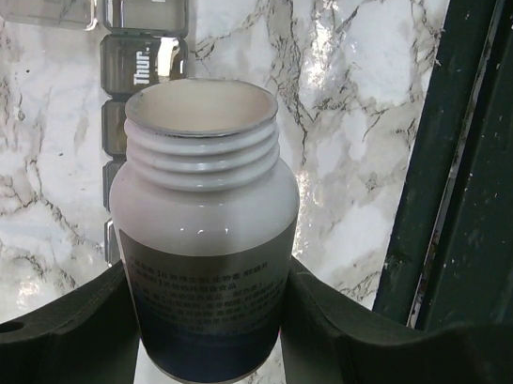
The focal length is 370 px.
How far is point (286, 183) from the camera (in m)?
0.095
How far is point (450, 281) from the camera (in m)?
0.227
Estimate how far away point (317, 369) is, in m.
0.080
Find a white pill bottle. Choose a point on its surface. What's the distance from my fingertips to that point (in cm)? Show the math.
Where the fingertips would meet: pixel (212, 258), depth ≈ 14.9 cm
White pill bottle: pixel (205, 191), depth ≈ 8.2 cm
Ahead = object depth - fingertip depth = 8.2 - 14.9 = -6.7 cm
Right of the fingertips ≈ 0.1 cm
Down from the fingertips ≈ -2.3 cm
Straight-line distance = sqrt(ahead^2 + right^2 + down^2) = sqrt((-6.7)^2 + 0.1^2 + (-2.3)^2) = 7.1 cm
